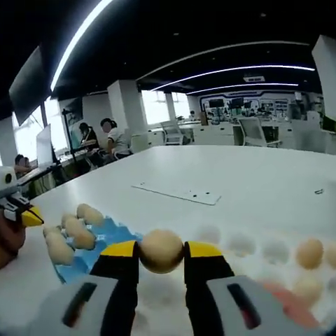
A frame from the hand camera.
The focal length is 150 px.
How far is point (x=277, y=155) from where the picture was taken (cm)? 53.1 cm
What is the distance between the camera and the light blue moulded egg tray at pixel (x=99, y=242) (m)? 0.193 m
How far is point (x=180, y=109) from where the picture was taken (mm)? 5808 mm
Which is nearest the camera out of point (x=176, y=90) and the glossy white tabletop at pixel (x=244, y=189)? the glossy white tabletop at pixel (x=244, y=189)
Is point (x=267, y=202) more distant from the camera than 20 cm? yes
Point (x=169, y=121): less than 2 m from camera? no
